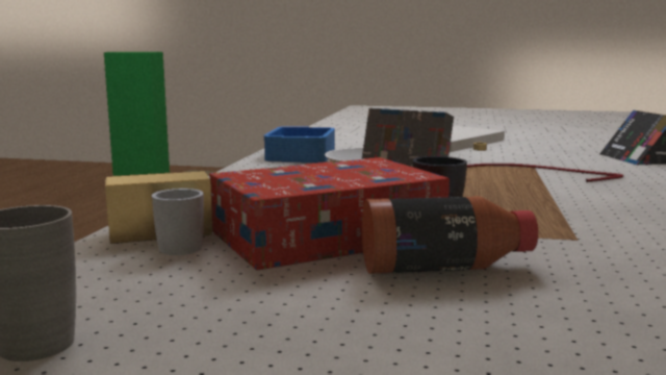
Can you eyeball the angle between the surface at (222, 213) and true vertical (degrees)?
0
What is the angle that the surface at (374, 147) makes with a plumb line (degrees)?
16
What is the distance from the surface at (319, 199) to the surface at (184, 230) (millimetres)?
108
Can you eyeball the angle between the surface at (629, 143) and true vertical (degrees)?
37
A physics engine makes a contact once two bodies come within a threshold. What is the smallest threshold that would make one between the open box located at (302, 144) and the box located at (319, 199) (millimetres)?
260
